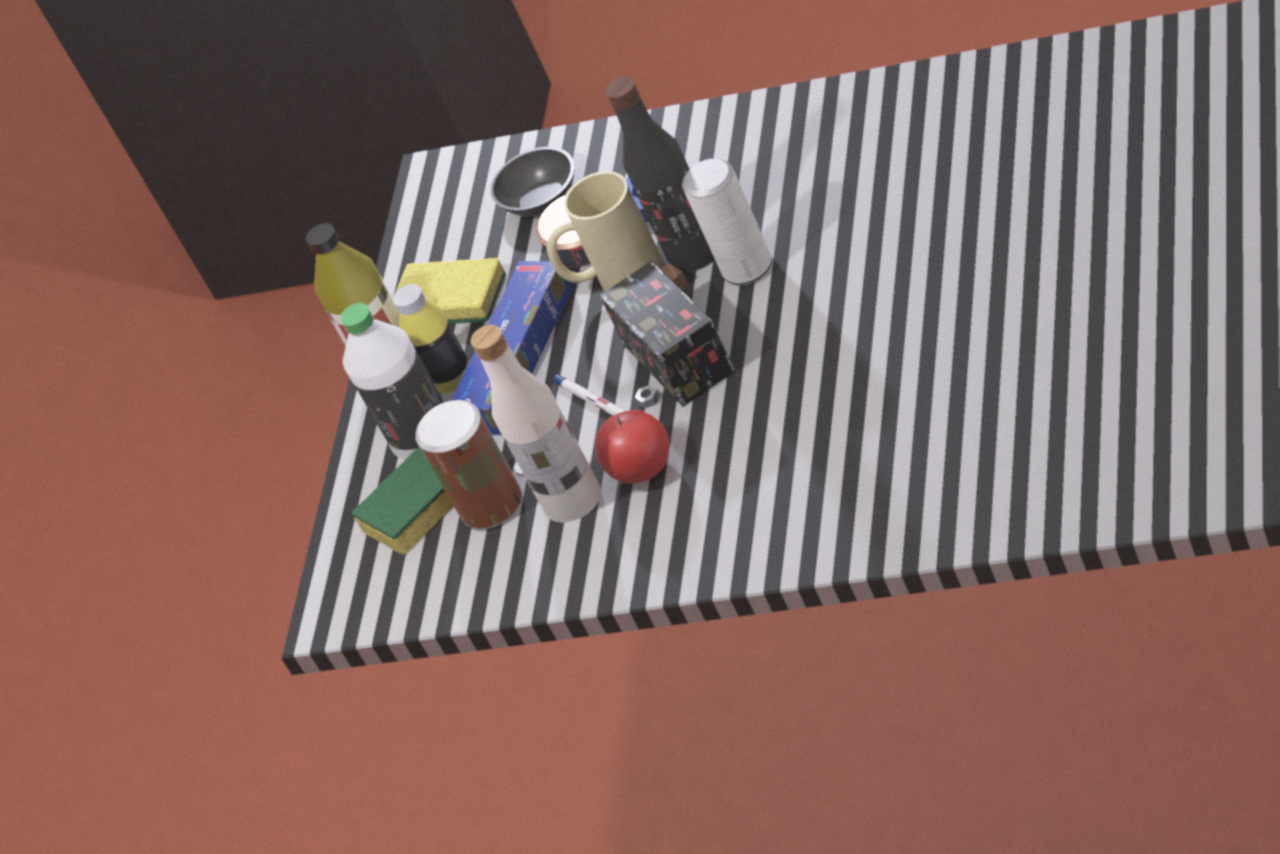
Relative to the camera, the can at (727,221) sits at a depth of eleven feet.
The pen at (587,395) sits eleven feet from the camera.
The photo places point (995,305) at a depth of eleven feet.
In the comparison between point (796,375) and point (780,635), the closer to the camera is point (796,375).
